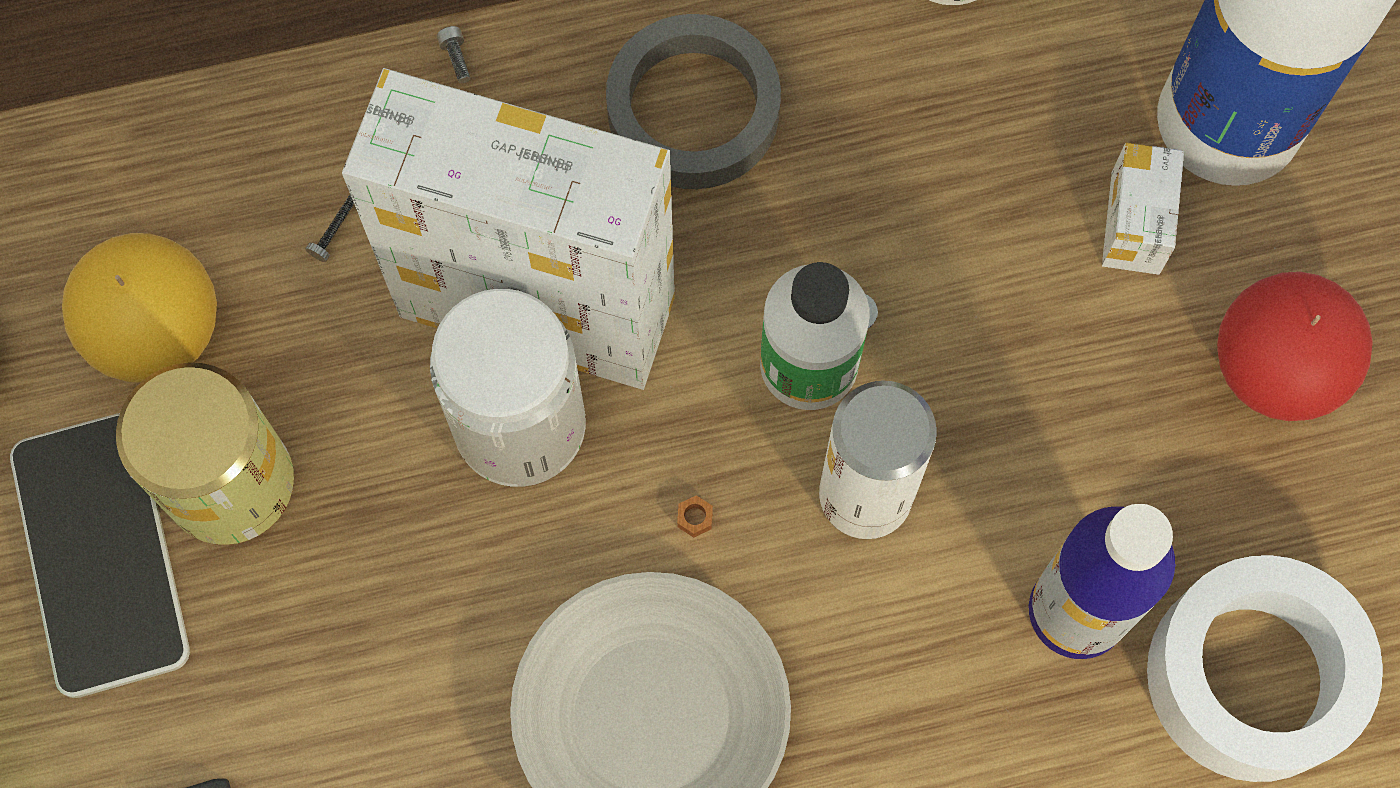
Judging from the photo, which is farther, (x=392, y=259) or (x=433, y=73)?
(x=433, y=73)

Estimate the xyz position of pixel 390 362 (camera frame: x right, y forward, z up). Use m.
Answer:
(-0.179, 1.224, 0.018)

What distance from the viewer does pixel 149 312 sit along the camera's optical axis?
115.6cm

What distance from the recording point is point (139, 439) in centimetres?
109.6

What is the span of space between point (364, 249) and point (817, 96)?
0.286m

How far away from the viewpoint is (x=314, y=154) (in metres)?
1.264

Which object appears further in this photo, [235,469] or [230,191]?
[230,191]

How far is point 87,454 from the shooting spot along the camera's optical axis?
119.9 centimetres

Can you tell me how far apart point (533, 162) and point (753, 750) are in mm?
343

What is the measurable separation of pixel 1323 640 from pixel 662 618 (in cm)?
36.1

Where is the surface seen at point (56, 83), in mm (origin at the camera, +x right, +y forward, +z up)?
(-700, 2300, 338)

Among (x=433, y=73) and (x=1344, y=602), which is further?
(x=433, y=73)

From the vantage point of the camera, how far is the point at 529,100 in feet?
4.182

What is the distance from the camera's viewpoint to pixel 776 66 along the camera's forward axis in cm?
128.1

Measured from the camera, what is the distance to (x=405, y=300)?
1197 millimetres

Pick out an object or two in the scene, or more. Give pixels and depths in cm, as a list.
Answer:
- box [517, 217]: 102.4 cm

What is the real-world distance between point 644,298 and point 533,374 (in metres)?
0.073

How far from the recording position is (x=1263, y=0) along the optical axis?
1.071 m
